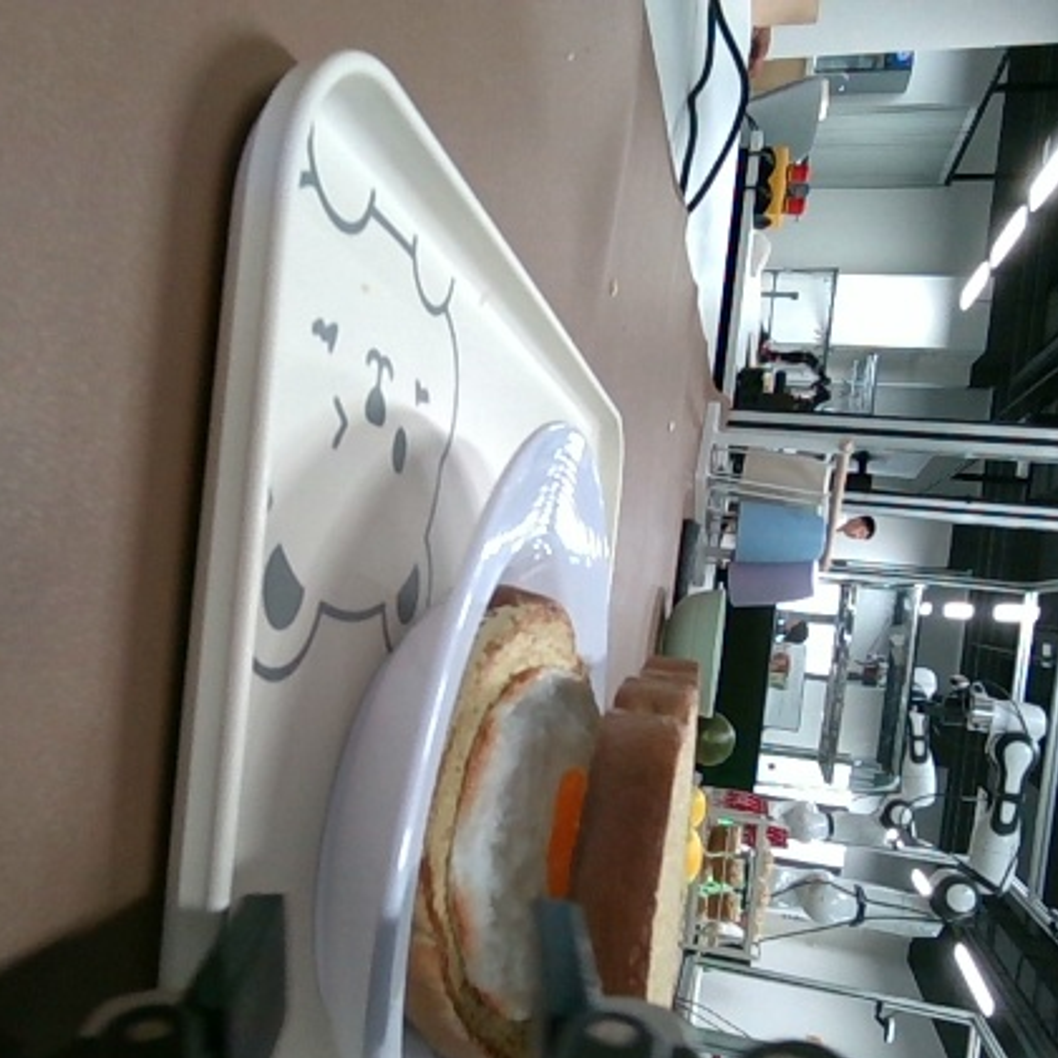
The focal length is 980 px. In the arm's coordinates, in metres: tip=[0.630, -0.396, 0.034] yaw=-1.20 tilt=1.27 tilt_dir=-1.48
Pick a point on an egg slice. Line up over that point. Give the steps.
Egg slice: pixel (500, 835)
Where the gripper would land: (405, 984)
Gap right in the picture ≈ 0.057 m
Gap up in the picture ≈ -0.006 m (measured parallel to the ground, though from here the point appears above the landing spot)
Picture right, in the arm's axes = (cos(yaw), sin(yaw)) = (cos(-1.20), sin(-1.20)) = (0.362, -0.932)
Picture up, in the arm's axes = (-sin(yaw), cos(yaw)) = (0.932, 0.362)
Move = gap right × picture right + gap up × picture up = 0.057 × (0.362, -0.932) + (-0.006) × (0.932, 0.362) = (0.015, -0.055) m
Goal = tip + move = (0.630, -0.396) + (0.015, -0.055) = (0.645, -0.451) m
Length of the move = √(0.015² + (-0.055)²) = 0.057 m
Lined up before moving (within 0.02 m)? 0.057 ≥ 0.02, so no
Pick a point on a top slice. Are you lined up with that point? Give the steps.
Top slice: pixel (638, 835)
Where the gripper would land: (405, 984)
Gap right in the picture ≈ 0.056 m
Gap up in the picture ≈ 0.000 m
Picture right, in the arm's axes = (cos(yaw), sin(yaw)) = (cos(-1.20), sin(-1.20)) = (0.362, -0.932)
Picture up, in the arm's axes = (-sin(yaw), cos(yaw)) = (0.932, 0.362)
Move = gap right × picture right + gap up × picture up = 0.056 × (0.362, -0.932) + 0.000 × (0.932, 0.362) = (0.020, -0.052) m
Goal = tip + move = (0.630, -0.396) + (0.020, -0.052) = (0.650, -0.448) m
Length of the move = √(0.020² + (-0.052)²) = 0.056 m
Lined up (within 0.02 m)? 0.056 ≥ 0.02, so no
